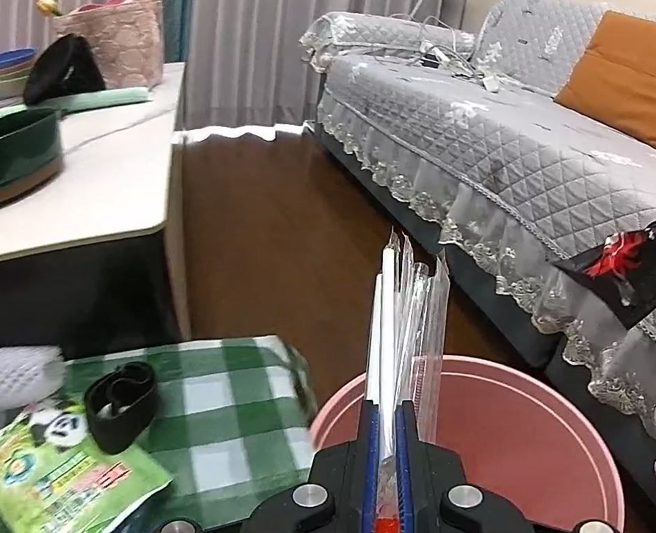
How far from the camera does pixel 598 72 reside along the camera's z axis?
37.08 inches

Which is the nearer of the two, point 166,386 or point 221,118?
point 166,386

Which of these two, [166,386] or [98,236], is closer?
[98,236]

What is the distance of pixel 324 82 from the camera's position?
1.529 m

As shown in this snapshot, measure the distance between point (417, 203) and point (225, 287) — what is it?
465 mm

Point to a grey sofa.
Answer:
(630, 147)

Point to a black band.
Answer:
(121,406)

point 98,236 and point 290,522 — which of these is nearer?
point 290,522

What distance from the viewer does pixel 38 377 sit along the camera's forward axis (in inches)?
8.52

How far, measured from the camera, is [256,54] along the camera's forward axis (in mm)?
1802

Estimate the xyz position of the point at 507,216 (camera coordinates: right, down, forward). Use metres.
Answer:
(0.297, -0.089, 0.665)

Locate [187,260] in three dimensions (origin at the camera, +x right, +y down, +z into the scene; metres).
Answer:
(-0.336, -0.018, 0.981)

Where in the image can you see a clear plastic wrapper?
(413, 327)

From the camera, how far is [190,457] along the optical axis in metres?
0.227

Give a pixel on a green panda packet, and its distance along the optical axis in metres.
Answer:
(65, 465), 0.191 metres

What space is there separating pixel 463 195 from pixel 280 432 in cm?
65.1

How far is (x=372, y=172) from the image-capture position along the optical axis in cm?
118.7

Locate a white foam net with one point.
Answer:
(6, 375)

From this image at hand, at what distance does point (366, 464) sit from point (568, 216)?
1.899 ft

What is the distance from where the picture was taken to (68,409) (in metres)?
0.229

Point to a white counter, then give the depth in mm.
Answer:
[44, 189], 307 mm

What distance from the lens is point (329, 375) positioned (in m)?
0.709

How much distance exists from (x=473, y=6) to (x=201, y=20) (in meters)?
1.359
